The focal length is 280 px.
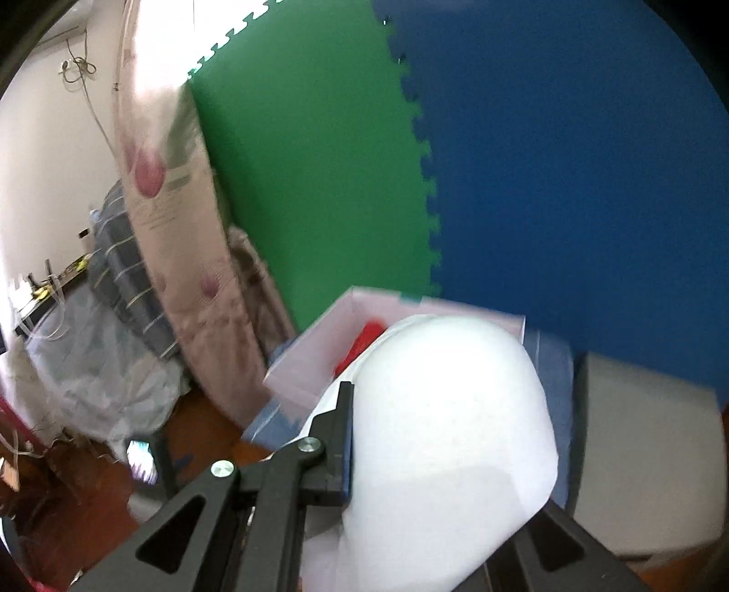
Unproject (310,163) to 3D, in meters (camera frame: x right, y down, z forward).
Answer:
(-0.129, -0.383, 0.633)

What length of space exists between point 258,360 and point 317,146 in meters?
0.655

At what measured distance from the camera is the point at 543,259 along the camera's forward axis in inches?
18.29

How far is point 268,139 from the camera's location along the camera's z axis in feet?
2.083

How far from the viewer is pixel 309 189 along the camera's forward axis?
68.0 cm

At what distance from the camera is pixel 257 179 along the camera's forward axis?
741mm

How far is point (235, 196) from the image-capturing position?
0.824 m

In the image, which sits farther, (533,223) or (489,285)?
(489,285)

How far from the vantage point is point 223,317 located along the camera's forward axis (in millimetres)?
817

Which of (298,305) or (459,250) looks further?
(298,305)

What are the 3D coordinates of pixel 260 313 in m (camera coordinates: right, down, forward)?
(-0.360, -0.001, 0.955)

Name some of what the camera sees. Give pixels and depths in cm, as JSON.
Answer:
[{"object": "underwear", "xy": [446, 410], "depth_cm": 8.2}]

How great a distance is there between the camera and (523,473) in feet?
0.209

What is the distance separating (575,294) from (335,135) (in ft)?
2.090

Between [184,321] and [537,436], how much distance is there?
935 millimetres

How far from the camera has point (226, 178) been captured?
0.793 meters

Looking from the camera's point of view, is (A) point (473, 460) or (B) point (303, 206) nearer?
(A) point (473, 460)

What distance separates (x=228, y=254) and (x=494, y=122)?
2.492ft
